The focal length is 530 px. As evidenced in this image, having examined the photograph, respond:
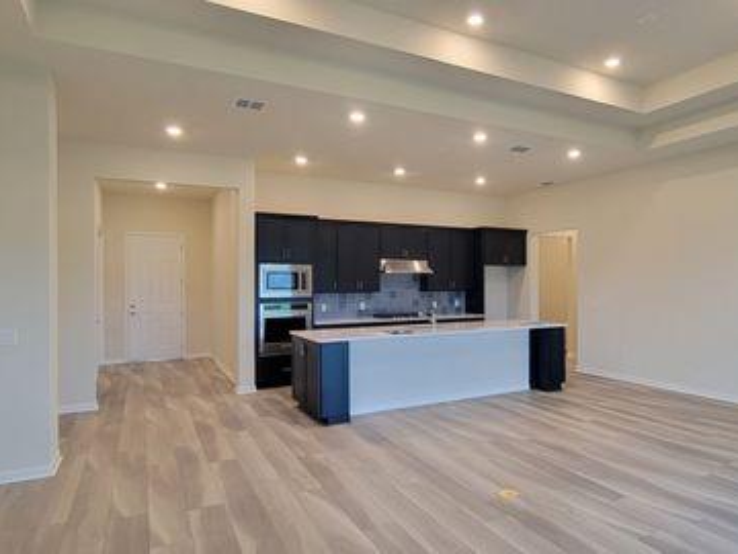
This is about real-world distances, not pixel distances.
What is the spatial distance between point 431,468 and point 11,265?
3226mm

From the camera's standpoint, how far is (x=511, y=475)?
3.66 meters

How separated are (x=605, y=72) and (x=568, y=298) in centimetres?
558

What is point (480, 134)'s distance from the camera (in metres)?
5.31

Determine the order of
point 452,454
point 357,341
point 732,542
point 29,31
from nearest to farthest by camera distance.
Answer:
point 732,542 → point 29,31 → point 452,454 → point 357,341

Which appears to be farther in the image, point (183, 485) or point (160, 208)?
point (160, 208)

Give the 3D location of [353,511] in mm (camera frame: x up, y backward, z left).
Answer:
(-1402, -3208, 77)

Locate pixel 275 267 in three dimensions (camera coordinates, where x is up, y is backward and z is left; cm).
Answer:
(12, -713, 118)

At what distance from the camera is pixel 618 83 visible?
4.98 m

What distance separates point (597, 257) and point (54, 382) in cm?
640

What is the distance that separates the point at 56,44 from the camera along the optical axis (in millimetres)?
3613

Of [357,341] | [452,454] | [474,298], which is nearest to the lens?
[452,454]

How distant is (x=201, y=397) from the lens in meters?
6.41

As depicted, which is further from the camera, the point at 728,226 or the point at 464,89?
the point at 728,226

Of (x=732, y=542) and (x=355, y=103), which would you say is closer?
(x=732, y=542)

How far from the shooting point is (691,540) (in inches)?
103

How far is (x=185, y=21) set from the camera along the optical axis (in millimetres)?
3741

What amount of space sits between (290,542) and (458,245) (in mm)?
6415

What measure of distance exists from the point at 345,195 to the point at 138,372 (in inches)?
154

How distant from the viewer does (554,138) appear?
5.36m

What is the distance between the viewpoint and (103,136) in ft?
19.1

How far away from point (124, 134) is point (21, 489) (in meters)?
3.43

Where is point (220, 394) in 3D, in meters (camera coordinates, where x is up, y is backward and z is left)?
(-1.39, -6.50, 1.71)
